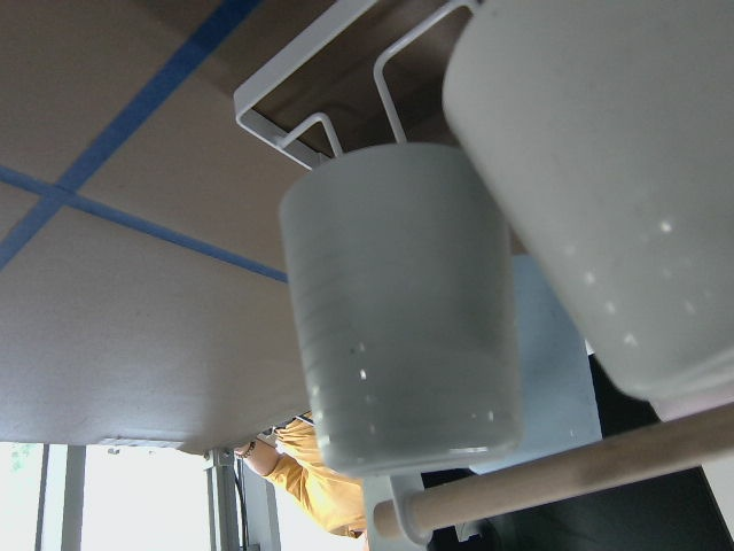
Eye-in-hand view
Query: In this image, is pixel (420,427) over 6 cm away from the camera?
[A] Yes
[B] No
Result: A
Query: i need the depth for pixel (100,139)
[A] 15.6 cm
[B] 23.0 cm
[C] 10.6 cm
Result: B
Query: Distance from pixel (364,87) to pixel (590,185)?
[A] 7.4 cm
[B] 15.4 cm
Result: B
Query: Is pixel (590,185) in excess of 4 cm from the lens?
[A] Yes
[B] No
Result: A
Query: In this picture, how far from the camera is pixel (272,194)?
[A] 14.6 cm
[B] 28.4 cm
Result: B
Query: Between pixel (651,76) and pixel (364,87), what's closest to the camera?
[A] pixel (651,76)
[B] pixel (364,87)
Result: A
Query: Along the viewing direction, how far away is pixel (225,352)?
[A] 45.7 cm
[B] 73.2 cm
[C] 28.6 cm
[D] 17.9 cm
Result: A
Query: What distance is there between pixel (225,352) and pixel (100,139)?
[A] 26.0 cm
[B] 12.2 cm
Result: A
